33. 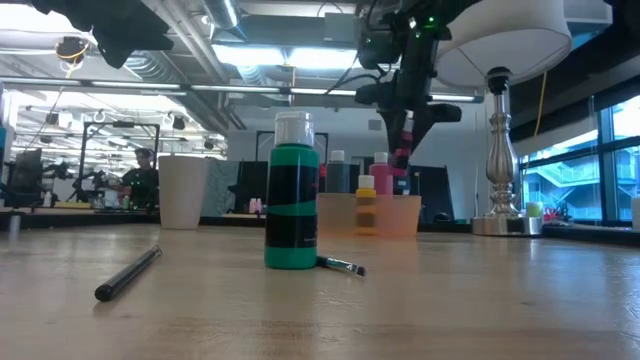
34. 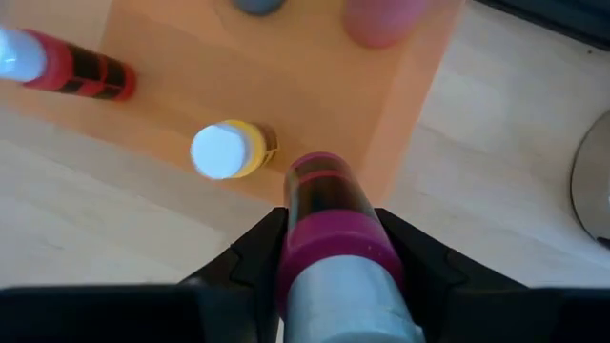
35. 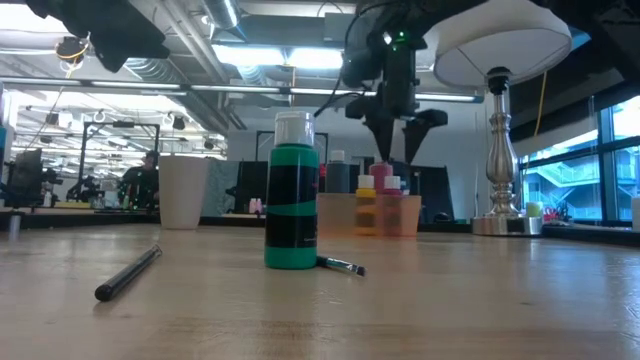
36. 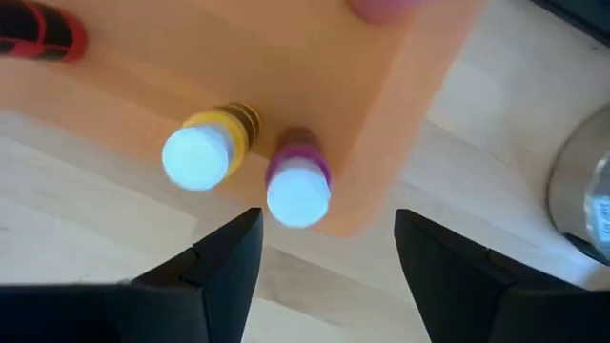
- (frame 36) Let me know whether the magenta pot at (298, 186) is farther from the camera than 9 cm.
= Yes
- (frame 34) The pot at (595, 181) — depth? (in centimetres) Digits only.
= 21.7
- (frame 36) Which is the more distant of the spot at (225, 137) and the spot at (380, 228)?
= spot at (380, 228)
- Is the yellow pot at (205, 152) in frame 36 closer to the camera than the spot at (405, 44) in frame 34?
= Yes
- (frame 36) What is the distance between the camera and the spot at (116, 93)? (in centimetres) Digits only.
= 21.5
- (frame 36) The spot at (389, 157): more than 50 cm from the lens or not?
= No
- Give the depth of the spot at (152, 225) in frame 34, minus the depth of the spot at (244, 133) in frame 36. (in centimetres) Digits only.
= 10.7
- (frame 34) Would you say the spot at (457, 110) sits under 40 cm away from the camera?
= Yes
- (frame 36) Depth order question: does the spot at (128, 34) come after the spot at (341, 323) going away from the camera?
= No
